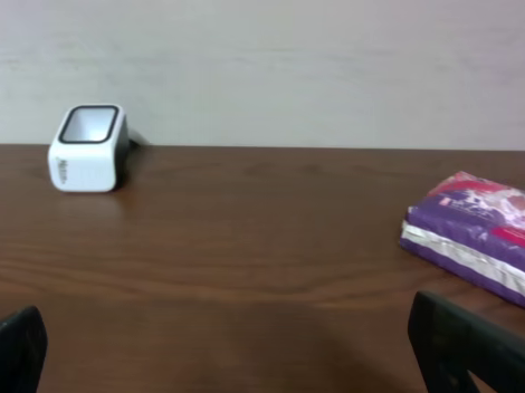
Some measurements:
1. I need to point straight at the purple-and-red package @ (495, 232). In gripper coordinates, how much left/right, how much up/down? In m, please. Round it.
It's 0.24 metres right and 0.08 metres down in the gripper's frame.
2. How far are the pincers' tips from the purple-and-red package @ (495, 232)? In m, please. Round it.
0.32 metres in a straight line.
